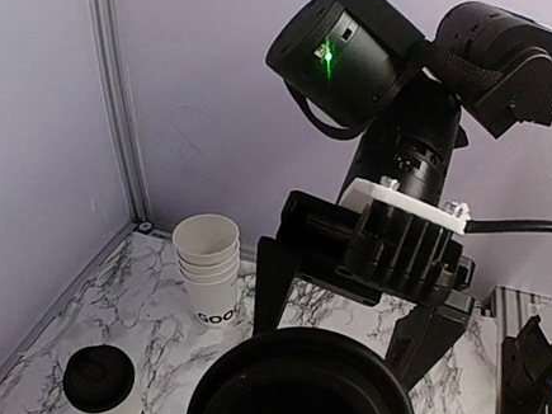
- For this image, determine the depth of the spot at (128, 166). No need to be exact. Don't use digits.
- Eighty-two centimetres.
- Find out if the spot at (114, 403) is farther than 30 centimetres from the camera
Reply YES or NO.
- YES.
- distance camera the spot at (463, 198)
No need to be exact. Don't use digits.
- Sixty-three centimetres.
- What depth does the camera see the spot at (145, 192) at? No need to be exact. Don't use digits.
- Eighty-seven centimetres.
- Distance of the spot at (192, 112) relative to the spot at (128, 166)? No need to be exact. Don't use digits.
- Twenty centimetres.
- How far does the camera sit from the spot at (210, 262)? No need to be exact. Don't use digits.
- Fifty-four centimetres.
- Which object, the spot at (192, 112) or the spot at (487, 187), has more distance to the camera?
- The spot at (192, 112).
